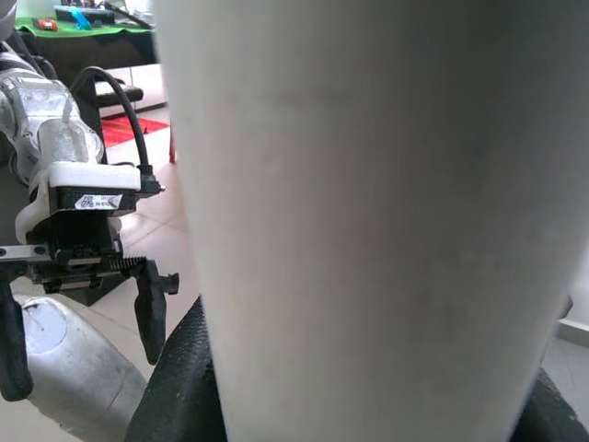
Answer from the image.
How far away does the spot at pixel <351, 105> sit from the point where this was shot in m? Just the number.
0.051
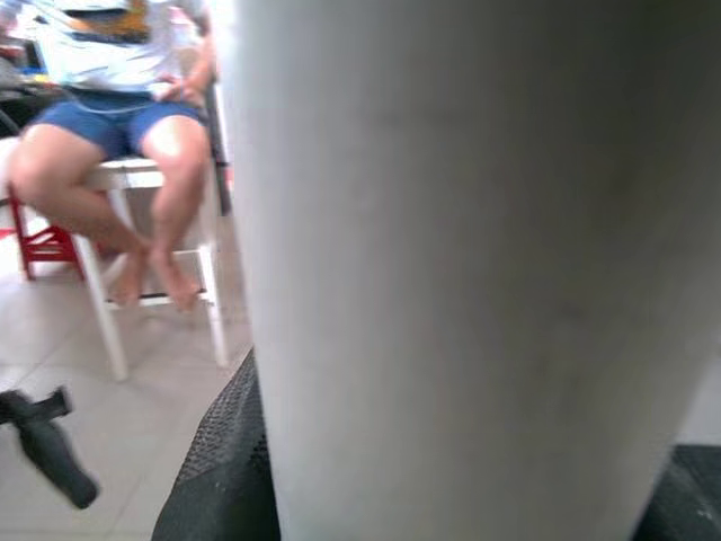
How far away does the spot at pixel <675, 179> sit from the point where this was shot in m? Just the number.
0.050
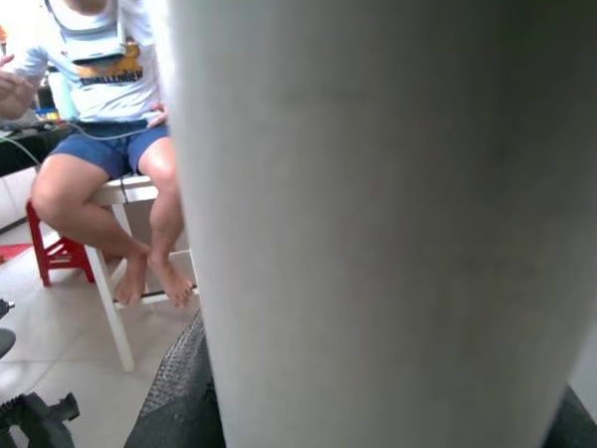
How far away does the spot at pixel <314, 380> sit from the point where this was shot in m? Just the number.
0.061
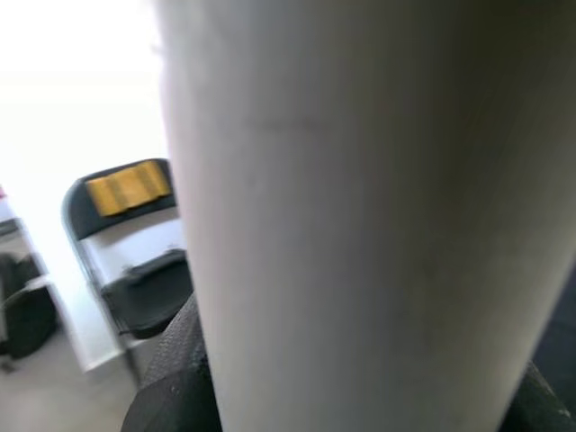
How far away does the spot at pixel <152, 377> sit from the point where this was shot in m? Just the number.
0.064
